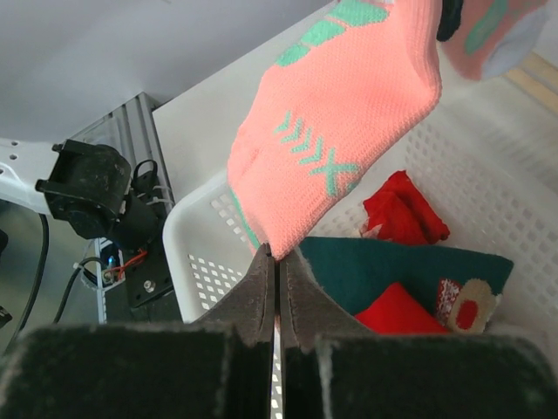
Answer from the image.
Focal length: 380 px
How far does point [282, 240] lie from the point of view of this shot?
Close to 127mm.
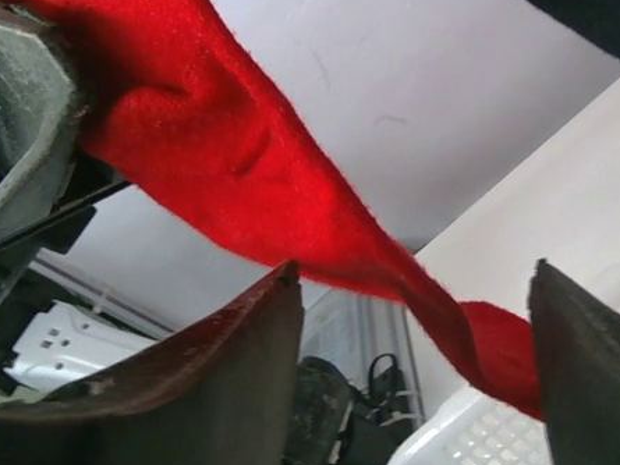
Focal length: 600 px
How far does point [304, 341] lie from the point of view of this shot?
Close to 801mm.
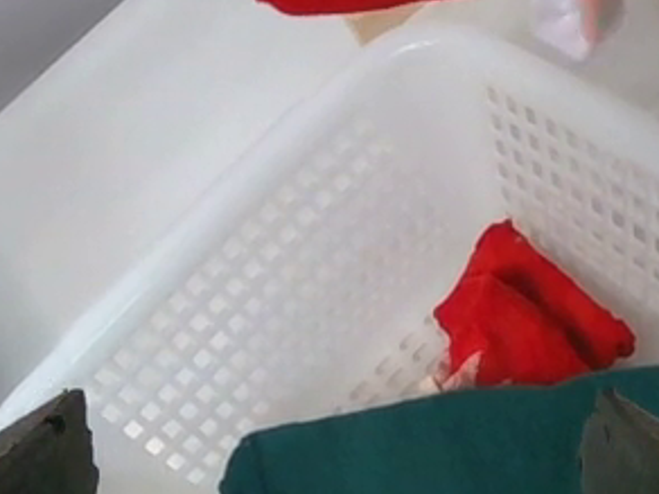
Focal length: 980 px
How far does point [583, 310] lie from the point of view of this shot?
Close to 376mm.
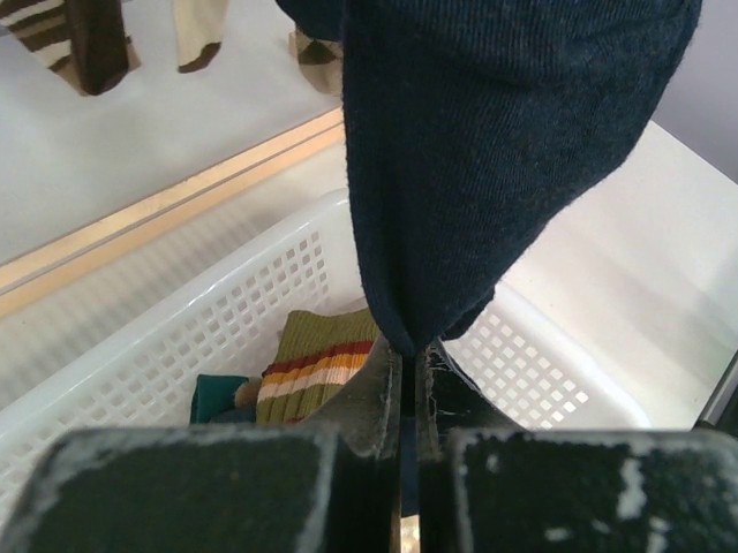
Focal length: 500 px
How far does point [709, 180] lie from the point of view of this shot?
Close to 559mm.
